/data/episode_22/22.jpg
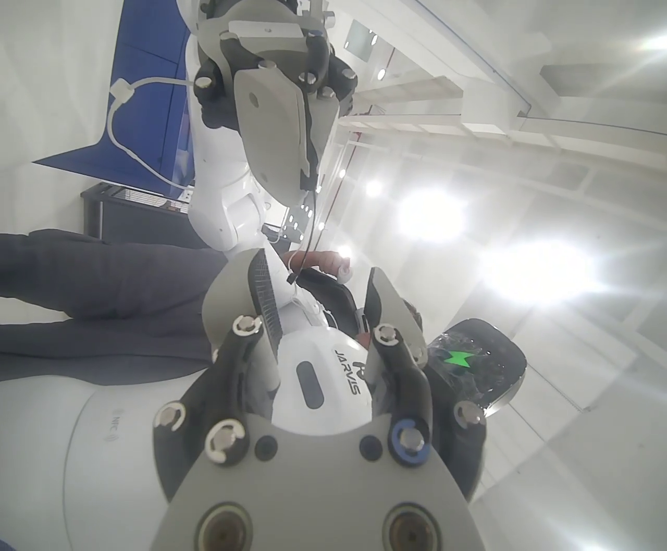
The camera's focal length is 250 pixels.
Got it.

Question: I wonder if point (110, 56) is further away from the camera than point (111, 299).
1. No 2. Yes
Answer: 1

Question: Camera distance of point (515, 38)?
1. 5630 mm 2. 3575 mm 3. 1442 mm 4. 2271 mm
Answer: 2

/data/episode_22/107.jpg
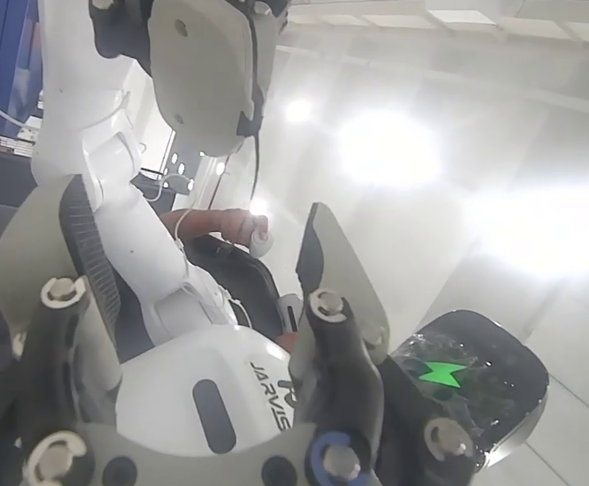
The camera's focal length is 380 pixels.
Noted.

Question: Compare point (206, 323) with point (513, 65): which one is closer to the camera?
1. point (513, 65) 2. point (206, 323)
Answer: 2

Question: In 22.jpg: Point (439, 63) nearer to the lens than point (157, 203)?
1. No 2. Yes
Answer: 1

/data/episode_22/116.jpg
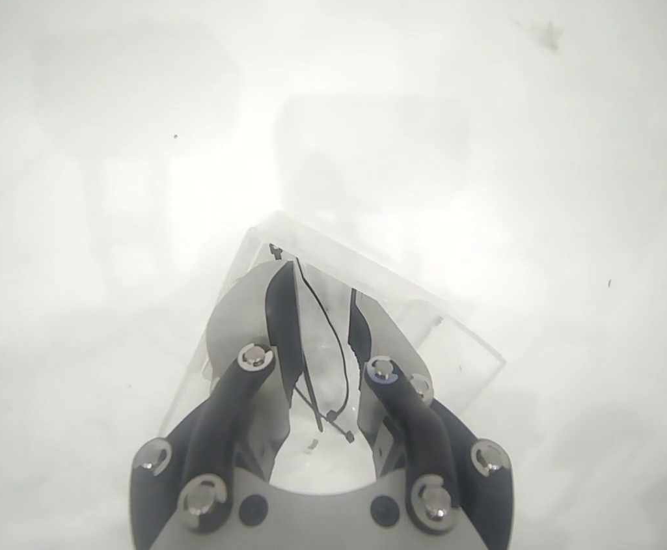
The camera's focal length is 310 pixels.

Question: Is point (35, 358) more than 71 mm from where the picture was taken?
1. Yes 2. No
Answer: 1

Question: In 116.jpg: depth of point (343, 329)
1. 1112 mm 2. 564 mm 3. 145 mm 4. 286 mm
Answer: 3

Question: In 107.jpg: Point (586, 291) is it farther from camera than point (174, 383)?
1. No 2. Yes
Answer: 2

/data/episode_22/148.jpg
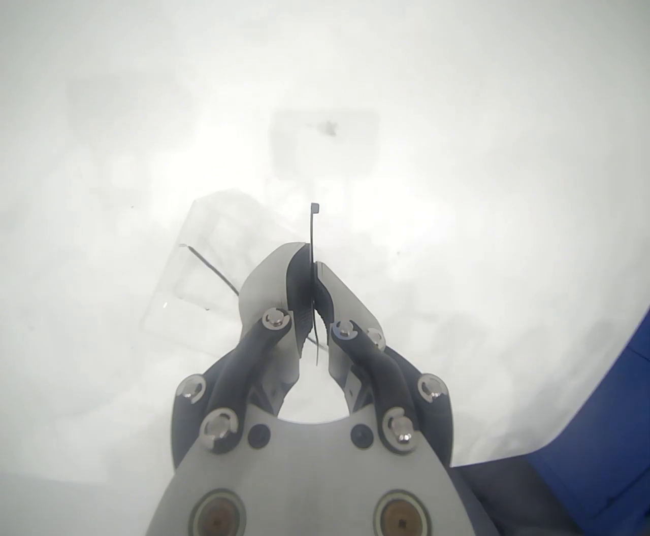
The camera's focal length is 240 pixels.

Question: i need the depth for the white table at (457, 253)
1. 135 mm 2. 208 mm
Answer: 2

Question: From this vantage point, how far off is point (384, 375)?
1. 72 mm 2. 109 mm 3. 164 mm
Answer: 1

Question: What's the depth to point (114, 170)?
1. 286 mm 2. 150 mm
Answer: 2

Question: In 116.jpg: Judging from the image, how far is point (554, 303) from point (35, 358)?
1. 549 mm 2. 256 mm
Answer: 2

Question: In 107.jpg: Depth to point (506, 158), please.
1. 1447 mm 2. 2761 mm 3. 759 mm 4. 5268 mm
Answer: 4

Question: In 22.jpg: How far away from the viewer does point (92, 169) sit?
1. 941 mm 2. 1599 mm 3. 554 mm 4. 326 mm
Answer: 3

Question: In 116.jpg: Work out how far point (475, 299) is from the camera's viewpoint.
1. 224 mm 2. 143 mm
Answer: 2

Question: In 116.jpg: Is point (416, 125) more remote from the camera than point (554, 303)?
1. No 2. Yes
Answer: 1

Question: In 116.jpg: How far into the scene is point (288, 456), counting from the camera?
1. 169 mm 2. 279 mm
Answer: 1

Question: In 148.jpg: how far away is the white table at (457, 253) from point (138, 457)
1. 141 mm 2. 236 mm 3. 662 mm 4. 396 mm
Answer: 4

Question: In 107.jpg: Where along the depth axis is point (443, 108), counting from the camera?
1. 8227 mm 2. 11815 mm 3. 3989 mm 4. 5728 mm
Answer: 4

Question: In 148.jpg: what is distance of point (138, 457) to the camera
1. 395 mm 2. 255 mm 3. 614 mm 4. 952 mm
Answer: 2

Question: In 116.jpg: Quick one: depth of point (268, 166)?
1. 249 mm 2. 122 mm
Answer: 2

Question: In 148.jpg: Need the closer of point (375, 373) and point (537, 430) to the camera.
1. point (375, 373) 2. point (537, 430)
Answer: 1

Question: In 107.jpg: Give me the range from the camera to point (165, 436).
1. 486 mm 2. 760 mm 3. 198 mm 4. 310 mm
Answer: 4

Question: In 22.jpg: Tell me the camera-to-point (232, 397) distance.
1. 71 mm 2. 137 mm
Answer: 1

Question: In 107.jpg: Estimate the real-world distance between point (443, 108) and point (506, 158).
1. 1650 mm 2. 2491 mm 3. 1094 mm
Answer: 3

